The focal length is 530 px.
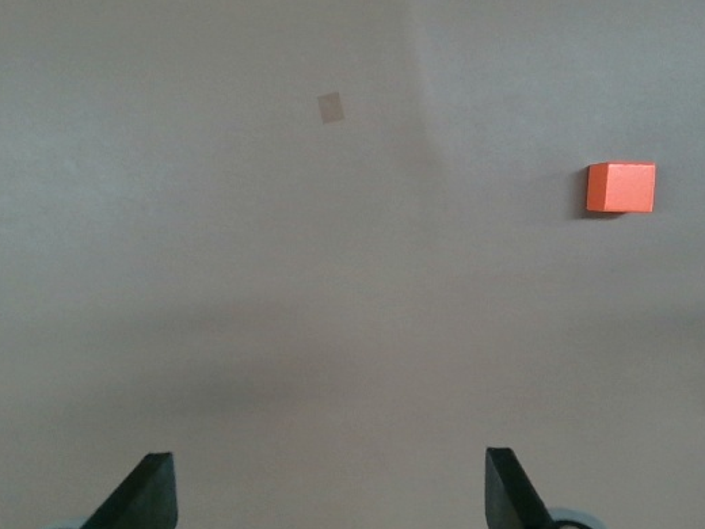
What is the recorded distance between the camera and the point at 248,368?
23.77 inches

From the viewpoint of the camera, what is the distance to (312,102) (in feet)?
1.844

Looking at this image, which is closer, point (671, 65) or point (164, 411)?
point (671, 65)

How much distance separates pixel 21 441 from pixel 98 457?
0.094 meters

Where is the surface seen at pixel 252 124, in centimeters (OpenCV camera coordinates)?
(-10.7, -15.1, 56.8)

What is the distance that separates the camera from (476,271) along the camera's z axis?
577 mm

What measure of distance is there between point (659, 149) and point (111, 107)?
59.3 centimetres

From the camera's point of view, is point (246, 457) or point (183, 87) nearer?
point (183, 87)

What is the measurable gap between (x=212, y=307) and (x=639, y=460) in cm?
52.0

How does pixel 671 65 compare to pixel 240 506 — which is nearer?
pixel 671 65

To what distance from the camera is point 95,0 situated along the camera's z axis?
1.836 ft

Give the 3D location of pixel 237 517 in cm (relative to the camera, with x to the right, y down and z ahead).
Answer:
(-13.6, 30.1, 62.8)

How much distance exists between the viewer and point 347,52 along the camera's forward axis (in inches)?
21.78

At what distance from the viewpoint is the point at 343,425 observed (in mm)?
607

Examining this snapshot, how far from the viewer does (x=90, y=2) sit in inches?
22.06

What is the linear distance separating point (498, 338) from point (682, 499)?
0.292m

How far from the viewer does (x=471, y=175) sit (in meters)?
0.563

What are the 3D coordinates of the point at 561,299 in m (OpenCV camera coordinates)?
(0.232, 0.038, 0.576)

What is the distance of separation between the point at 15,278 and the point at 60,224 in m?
0.084

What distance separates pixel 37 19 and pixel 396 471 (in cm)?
63.8

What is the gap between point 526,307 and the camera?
1.899ft
